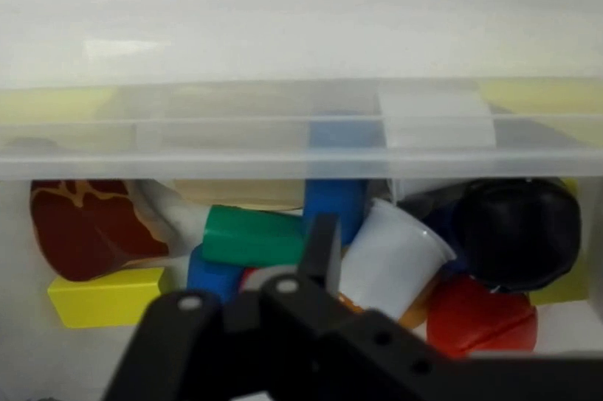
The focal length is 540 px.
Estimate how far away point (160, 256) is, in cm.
26.2
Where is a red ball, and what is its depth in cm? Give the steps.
Pixel: (480, 316)
Endpoints: (426, 316), (536, 316)
Apparent span = 536 - 426 = 110 px
Actual span ≈ 5.7 cm
Distance = focal length × actual span / apparent span = 540 × 5.7 / 110 = 28.0 cm
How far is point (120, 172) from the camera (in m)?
0.135
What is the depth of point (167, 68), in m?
0.239
